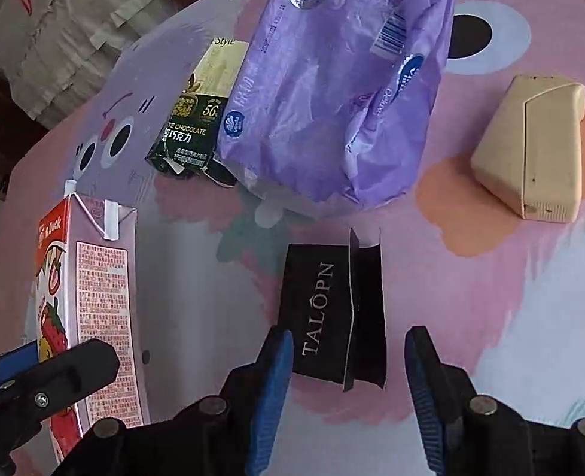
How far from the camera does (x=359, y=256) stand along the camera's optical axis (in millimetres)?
173

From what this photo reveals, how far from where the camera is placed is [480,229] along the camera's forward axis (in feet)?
0.477

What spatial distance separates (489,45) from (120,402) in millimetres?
266

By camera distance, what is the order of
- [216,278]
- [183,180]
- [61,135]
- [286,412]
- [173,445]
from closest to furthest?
[173,445]
[286,412]
[216,278]
[183,180]
[61,135]

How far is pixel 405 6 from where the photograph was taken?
0.130m

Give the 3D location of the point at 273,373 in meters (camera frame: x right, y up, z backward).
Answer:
(-0.006, -0.036, -0.094)

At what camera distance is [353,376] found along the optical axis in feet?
0.507

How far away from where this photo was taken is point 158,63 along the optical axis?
0.417 m

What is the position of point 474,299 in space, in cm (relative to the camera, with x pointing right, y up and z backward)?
(7.4, -2.6, -13.7)

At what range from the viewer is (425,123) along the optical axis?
0.150m

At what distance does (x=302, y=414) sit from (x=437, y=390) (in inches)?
3.91

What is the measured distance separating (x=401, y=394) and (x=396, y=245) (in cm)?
6.8

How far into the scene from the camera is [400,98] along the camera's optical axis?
5.63 inches

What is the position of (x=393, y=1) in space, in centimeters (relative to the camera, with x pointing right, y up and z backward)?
(4.0, 10.3, -13.1)

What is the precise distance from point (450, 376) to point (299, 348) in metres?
0.090

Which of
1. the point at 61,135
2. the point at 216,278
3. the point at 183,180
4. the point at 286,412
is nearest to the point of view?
the point at 286,412

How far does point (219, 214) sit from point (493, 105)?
17.8cm

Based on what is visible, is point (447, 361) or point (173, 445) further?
point (447, 361)

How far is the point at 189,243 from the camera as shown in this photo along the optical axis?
248 millimetres

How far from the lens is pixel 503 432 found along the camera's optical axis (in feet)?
0.198

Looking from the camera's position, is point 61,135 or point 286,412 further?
point 61,135

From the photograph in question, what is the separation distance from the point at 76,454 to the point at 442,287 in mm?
145

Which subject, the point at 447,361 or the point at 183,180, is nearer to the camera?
the point at 447,361
